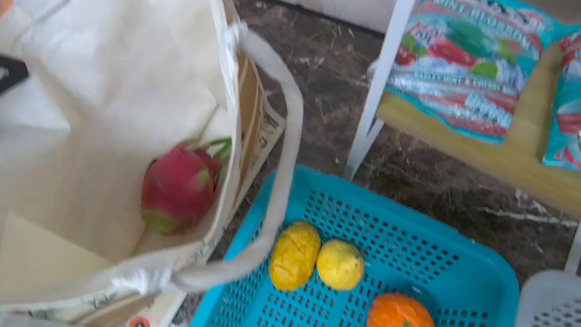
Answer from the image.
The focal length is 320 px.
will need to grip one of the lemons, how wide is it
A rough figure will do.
54 mm.
